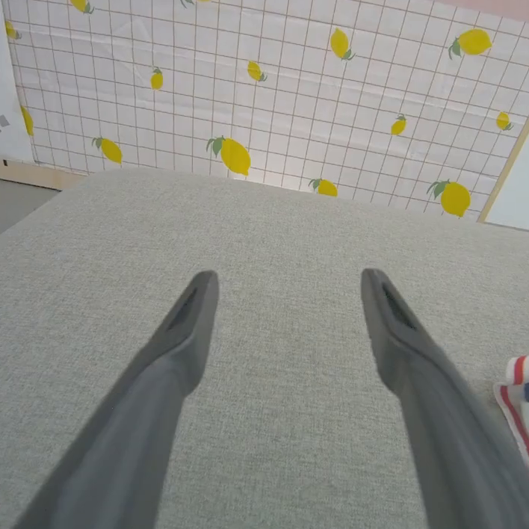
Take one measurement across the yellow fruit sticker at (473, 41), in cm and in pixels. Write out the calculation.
True size ≈ 7.7 cm
Edges: (452, 44), (489, 40)
Size in pixels = sqrt((489 - 452)^2 + (44 - 40)^2) = 37 px
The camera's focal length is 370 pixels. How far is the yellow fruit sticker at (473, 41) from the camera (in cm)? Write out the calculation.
Depth = focal length * true size / size in pixels = 370 * 7.7 / 37 = 77.0 cm
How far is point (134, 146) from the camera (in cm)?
95.5
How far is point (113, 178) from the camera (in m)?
0.433
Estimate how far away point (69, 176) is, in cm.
102.2
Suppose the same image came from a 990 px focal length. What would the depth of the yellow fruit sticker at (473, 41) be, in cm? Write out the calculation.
Depth = focal length * true size / size in pixels = 990 * 7.7 / 37 = 206.0 cm
